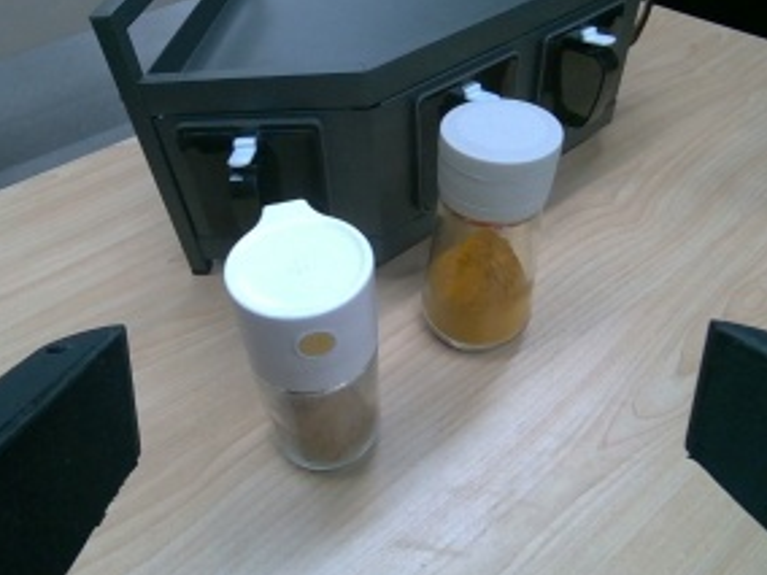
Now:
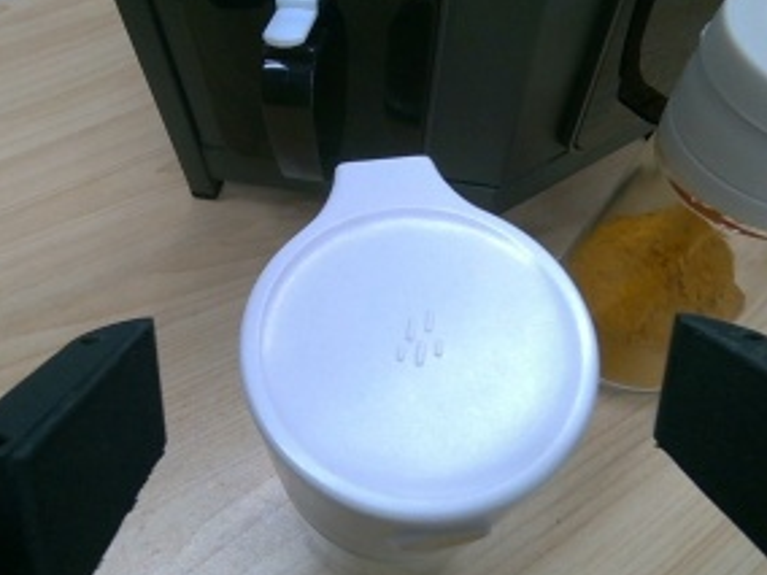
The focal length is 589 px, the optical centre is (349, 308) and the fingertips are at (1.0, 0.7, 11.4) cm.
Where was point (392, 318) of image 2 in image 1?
[288, 260]
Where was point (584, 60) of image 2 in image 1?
[411, 158]
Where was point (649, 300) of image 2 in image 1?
[474, 286]
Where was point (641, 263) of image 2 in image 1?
[466, 265]
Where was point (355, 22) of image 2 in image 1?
[281, 153]
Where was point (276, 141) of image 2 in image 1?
[241, 221]
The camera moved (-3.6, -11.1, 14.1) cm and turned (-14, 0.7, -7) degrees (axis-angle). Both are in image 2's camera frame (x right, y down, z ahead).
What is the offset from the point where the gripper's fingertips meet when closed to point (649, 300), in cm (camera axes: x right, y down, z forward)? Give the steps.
In image 1: (474, 286)
Lens distortion: small
Corrected for the turn = (474, 286) rotated by (14, -0.7, 7) degrees = (482, 154)
Parallax in x = 482 - 649 = -167 px
Pixels from centre = 482 - 349 = 133 px
Depth = (focal length × move right - pixels from centre × move ahead) / parallax = (589 × (-3.6) - 133 × 14.1) / (-167) = (-2120.4 - 1875.3) / (-167) = -3995.7 / (-167) = 23.9 cm
Right of the camera = (x - centre x) × depth / focal length = (649 - 349) × 23.9 / 589 = 12.2 cm
Down from the camera = (y - centre y) × depth / focal length = (300 - 308) × 23.9 / 589 = -0.3 cm
Offset = (right, down, depth) - fingertips = (12.2, -0.3, 23.9) - (1.0, 0.7, 11.4) = (11.2, -1.0, 12.5) cm
Would closing now pinch that exact spot? no
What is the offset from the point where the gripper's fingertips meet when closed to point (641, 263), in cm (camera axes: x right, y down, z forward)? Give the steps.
In image 1: (466, 265)
Lens distortion: small
Corrected for the turn = (466, 265) rotated by (14, -0.7, 7) degrees = (477, 131)
Parallax in x = 477 - 641 = -164 px
Pixels from centre = 477 - 349 = 128 px
Depth = (focal length × move right - pixels from centre × move ahead) / parallax = (589 × (-3.6) - 128 × 14.1) / (-164) = (-2120.4 - 1804.8) / (-164) = -3925.2 / (-164) = 23.9 cm
Right of the camera = (x - centre x) × depth / focal length = (641 - 349) × 23.9 / 589 = 11.8 cm
Down from the camera = (y - centre y) × depth / focal length = (263 - 308) × 23.9 / 589 = -1.8 cm
Offset = (right, down, depth) - fingertips = (11.8, -1.8, 23.9) - (1.0, 0.7, 11.4) = (10.8, -2.5, 12.5) cm
Would closing now pinch that exact spot? no
